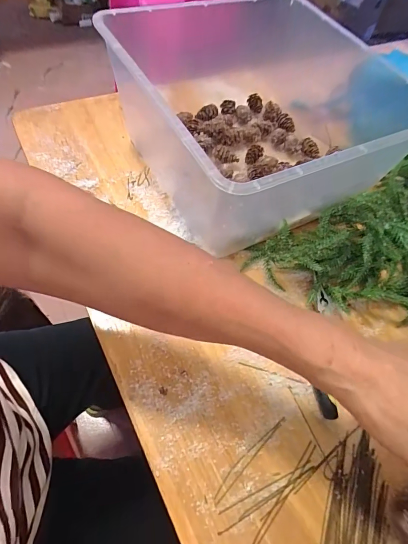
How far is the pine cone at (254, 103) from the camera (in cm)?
55.8
